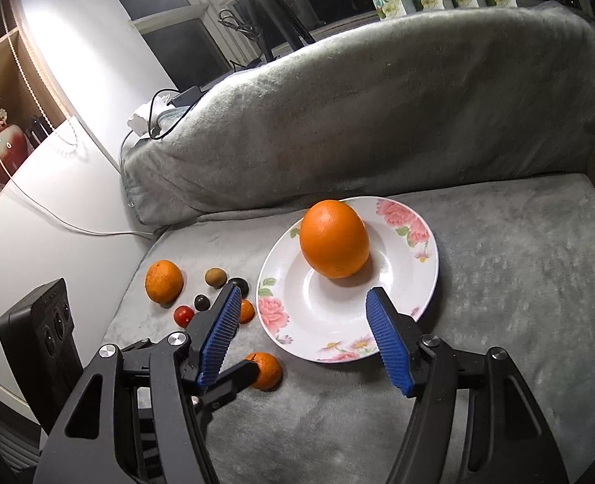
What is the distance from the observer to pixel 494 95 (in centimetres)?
15.3

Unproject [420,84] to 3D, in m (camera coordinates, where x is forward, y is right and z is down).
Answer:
(0.180, 0.116, -0.146)

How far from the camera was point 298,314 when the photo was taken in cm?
23.9

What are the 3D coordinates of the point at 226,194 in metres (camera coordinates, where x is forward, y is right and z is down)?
(0.393, -0.116, -0.077)

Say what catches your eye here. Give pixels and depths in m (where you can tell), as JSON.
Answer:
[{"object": "small mandarin", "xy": [265, 370]}, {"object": "large orange", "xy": [334, 238], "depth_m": 0.217}, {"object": "flowered white plate", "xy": [324, 311], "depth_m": 0.237}]

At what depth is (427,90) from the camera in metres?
0.181

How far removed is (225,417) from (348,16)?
1.170m

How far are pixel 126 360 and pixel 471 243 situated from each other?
0.268 metres

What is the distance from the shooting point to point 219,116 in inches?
10.75

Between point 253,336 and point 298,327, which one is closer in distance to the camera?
point 298,327

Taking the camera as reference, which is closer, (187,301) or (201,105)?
(201,105)

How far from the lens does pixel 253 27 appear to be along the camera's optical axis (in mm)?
270

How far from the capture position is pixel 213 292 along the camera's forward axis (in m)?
0.337

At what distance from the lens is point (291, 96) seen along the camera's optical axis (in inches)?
8.96

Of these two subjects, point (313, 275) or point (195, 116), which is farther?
point (195, 116)

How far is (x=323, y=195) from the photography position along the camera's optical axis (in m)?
0.334

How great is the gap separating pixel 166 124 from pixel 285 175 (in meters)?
0.225

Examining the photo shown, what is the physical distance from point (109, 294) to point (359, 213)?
0.558 metres
